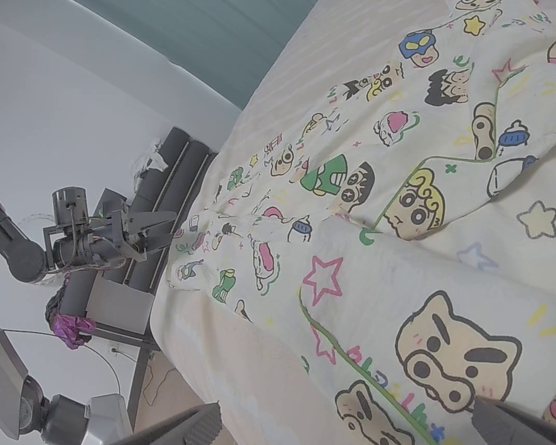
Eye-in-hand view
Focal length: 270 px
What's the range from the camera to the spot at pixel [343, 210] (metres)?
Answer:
0.202 metres.
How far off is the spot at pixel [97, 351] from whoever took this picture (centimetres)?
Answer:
184.4 centimetres.
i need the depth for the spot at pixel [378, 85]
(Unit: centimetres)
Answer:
25.0 centimetres.
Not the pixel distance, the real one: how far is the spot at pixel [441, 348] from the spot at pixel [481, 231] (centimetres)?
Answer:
7.4 centimetres.
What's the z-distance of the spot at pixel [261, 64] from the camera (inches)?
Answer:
77.6 inches.
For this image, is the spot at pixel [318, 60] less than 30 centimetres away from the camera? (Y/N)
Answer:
N.
